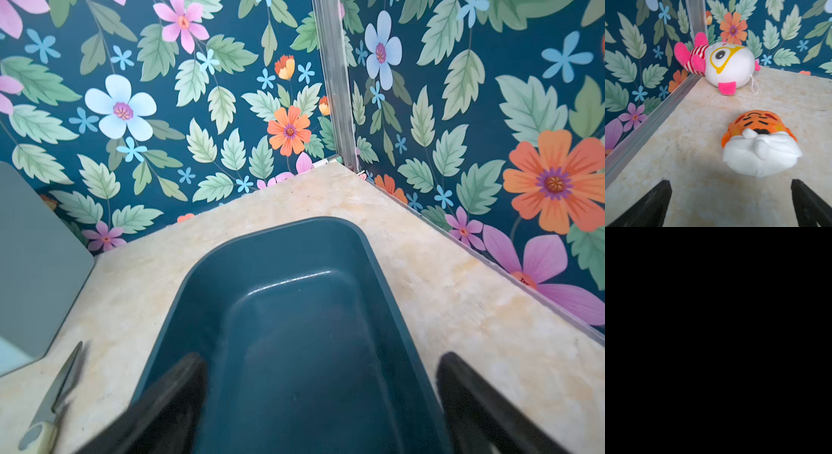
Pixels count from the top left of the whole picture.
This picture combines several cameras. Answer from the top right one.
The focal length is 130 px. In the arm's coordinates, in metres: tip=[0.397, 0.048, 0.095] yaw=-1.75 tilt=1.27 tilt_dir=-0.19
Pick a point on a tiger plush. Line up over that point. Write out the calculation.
Tiger plush: pixel (760, 145)
Spot straight below the gripper: (731, 210)
Offset right in the image ≈ 0.027 m
Offset up in the image ≈ 0.040 m
Image right, in the arm's axes = (cos(yaw), sin(yaw)) = (cos(-1.75), sin(-1.75)) = (-0.178, -0.984)
Image up, in the arm's axes = (-sin(yaw), cos(yaw)) = (0.984, -0.178)
Move = offset right × image right + offset up × image up = 0.027 × (-0.178, -0.984) + 0.040 × (0.984, -0.178) = (0.035, -0.034) m
New position = tip + move = (0.397, 0.048) + (0.035, -0.034) = (0.432, 0.014) m
Length of the move = √(0.035² + (-0.034)²) = 0.049 m
Lined up before the move (within 0.02 m)? 0.049 ≥ 0.02, so no
